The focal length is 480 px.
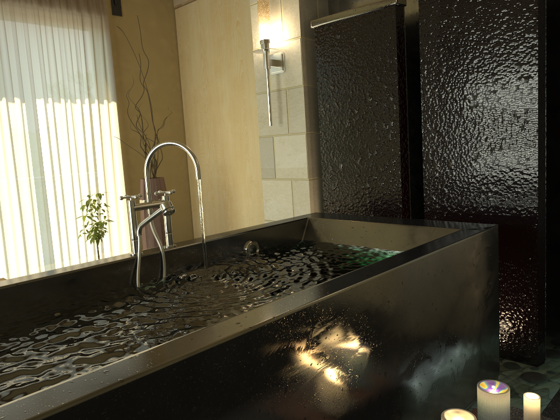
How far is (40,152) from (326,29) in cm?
237

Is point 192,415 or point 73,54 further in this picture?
point 73,54

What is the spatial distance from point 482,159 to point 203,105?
2754 mm

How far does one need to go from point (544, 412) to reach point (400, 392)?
694 millimetres

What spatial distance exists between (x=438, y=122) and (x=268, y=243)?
1106 millimetres

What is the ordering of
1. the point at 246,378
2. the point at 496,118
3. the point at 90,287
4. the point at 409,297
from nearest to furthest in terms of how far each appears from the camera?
the point at 246,378
the point at 409,297
the point at 90,287
the point at 496,118

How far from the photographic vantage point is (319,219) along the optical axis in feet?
8.75

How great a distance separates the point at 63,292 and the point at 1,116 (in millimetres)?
2380

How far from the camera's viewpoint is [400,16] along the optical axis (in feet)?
8.86

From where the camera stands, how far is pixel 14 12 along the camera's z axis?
11.8ft

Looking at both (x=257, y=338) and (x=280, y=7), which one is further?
(x=280, y=7)

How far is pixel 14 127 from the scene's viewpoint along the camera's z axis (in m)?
3.61

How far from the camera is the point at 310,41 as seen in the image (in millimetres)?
3216

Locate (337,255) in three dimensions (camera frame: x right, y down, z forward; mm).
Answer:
(269, 245, 2260)

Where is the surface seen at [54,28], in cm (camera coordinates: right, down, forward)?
(-177, -136, 380)

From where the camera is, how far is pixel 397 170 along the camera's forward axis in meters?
2.79

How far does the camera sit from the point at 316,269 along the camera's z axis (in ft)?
6.68

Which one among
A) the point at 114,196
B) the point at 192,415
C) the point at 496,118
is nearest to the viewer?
the point at 192,415

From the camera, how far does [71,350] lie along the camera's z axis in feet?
4.40

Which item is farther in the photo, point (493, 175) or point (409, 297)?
point (493, 175)

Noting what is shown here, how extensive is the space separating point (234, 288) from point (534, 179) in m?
1.51

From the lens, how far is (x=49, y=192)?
3.83 meters

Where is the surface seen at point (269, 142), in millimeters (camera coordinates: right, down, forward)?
(-72, -431, 3471)
